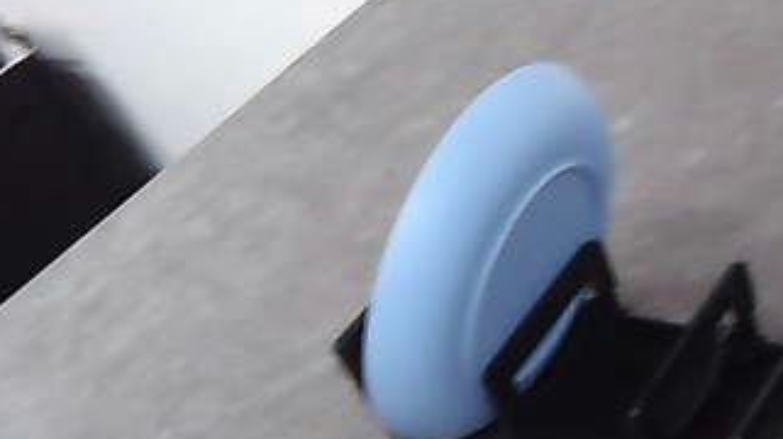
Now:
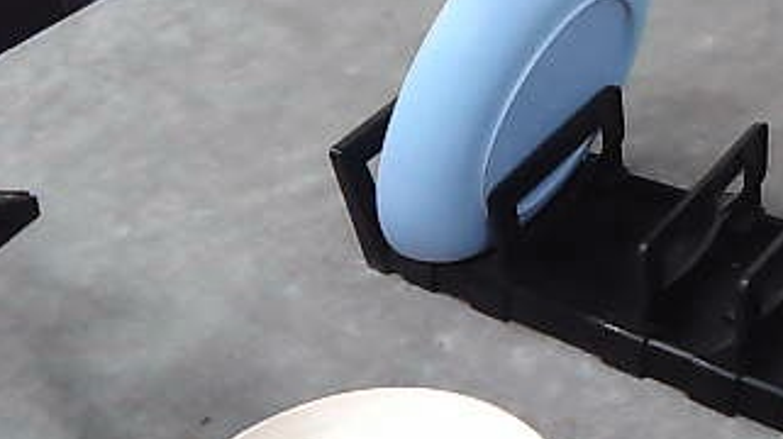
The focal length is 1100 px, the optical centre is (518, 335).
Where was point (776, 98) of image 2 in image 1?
[768, 208]
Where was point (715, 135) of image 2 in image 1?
[711, 256]
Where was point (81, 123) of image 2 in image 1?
[121, 329]
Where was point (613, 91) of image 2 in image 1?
[592, 247]
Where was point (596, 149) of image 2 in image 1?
[591, 296]
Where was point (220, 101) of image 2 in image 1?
[245, 287]
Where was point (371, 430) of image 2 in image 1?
out of view
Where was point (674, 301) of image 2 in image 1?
out of view
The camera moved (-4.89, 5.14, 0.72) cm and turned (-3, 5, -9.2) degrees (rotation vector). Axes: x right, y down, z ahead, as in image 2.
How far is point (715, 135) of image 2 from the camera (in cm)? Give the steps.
In image 1: (711, 256)
Lens distortion: small
With the camera's turn undone = (711, 256) rotated by (3, -5, 9.2) degrees = (629, 223)
Disparity in y = 223 − 135 = 88 px
Pixels from centre = 223 − 335 = -112 px
Depth = (focal length × move down − pixels from centre × move ahead) ÷ disparity = (1100 × 5.14 − (-112) × 0.72) ÷ 88 = (5654 − (-80.64)) ÷ 88 = 5734.64 ÷ 88 = 65.2 cm
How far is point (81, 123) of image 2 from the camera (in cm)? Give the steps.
In image 1: (121, 329)
Lens distortion: small
With the camera's turn undone = (121, 329) rotated by (3, -5, 9.2) degrees = (19, 196)
Disparity in y = 196 − 123 = 73 px
Pixels from centre = 196 − 335 = -139 px
Depth = (focal length × move down − pixels from centre × move ahead) ÷ disparity = (1100 × 5.14 − (-139) × 0.72) ÷ 73 = (5654 − (-100.08)) ÷ 73 = 5754.08 ÷ 73 = 78.8 cm
